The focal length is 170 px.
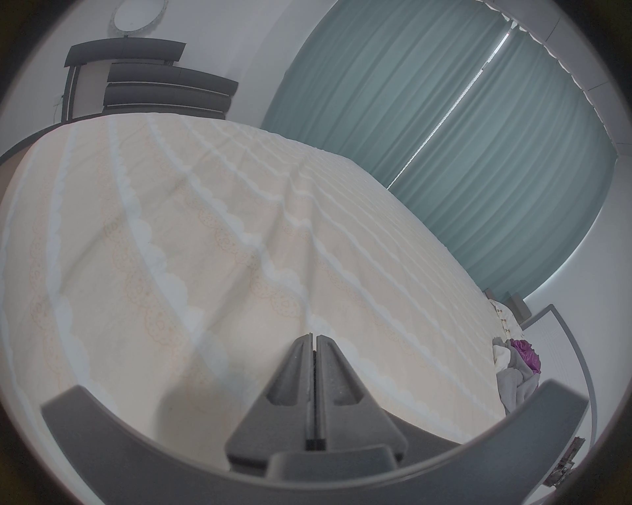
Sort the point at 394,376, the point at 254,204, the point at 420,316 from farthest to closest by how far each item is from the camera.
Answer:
the point at 420,316
the point at 254,204
the point at 394,376

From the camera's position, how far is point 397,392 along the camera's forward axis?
0.402ft

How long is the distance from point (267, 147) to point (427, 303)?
483 millimetres

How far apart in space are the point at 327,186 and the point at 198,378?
0.395 metres

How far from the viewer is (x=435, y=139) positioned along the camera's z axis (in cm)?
103.8

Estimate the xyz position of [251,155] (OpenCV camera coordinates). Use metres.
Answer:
(-0.124, -0.189, 0.291)

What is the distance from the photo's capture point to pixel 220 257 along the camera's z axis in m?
0.126

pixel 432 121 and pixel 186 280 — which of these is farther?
pixel 432 121

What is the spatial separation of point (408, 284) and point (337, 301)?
181 mm

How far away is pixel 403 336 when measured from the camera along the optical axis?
0.585 ft

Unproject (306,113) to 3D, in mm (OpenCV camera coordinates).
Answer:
(-95, -1556, 1575)

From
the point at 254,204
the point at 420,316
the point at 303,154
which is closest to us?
the point at 254,204

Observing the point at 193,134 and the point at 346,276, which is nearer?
the point at 346,276

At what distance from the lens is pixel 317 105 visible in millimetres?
1480

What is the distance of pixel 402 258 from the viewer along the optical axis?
33.9 centimetres

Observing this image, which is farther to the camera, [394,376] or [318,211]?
[318,211]

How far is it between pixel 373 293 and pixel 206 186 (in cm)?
23.9

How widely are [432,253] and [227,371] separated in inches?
26.46

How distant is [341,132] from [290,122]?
0.727 meters

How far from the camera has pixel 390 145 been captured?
1.247 meters

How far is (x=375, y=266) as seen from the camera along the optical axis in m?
0.251

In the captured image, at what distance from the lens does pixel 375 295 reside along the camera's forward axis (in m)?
0.202

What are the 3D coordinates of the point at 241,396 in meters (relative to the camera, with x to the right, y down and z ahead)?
(-0.042, 0.081, 0.073)
